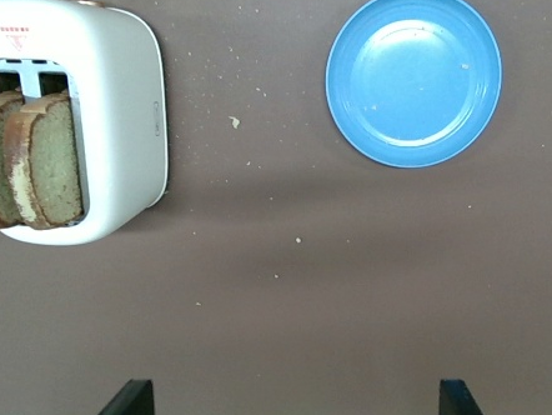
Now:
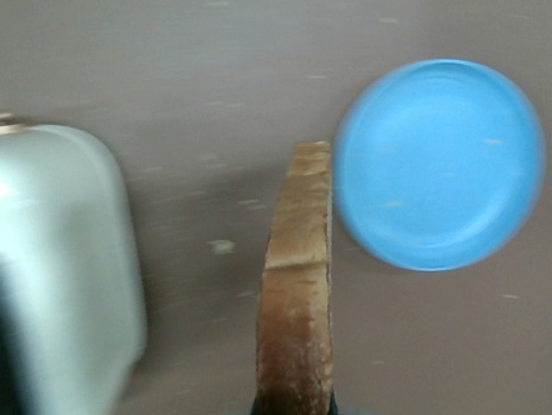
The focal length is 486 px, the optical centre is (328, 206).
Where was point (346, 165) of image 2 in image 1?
[336, 69]
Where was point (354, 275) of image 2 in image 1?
[336, 163]
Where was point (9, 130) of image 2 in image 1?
[91, 4]
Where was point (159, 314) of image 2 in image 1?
[183, 167]
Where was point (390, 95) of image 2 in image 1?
[378, 15]
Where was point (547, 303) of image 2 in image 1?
[502, 217]
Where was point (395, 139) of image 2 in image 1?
[379, 53]
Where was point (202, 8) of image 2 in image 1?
out of view
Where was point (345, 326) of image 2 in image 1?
[324, 204]
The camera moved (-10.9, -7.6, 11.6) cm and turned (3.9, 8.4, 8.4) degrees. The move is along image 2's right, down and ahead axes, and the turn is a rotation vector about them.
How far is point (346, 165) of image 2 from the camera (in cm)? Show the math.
Match in image 1: (336, 69)
Lens distortion: small
Corrected for the turn = (336, 69) rotated by (-3.9, -8.4, -8.4) degrees = (247, 108)
Parallax in x = 247 − 346 = -99 px
Pixels from centre = 247 − 328 = -81 px
Depth = (focal length × move right − pixels from centre × move ahead) / parallax = (486 × (-10.9) − (-81) × 11.6) / (-99) = (-5297.4 − (-939.6)) / (-99) = -4357.8 / (-99) = 44.0 cm
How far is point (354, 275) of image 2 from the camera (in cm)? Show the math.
Match in image 1: (336, 163)
Lens distortion: small
Corrected for the turn = (336, 163) rotated by (-3.9, -8.4, -8.4) degrees = (261, 200)
Parallax in x = 261 − 354 = -93 px
Pixels from centre = 261 − 328 = -67 px
Depth = (focal length × move right − pixels from centre × move ahead) / parallax = (486 × (-10.9) − (-67) × 11.6) / (-93) = (-5297.4 − (-777.2)) / (-93) = -4520.2 / (-93) = 48.6 cm
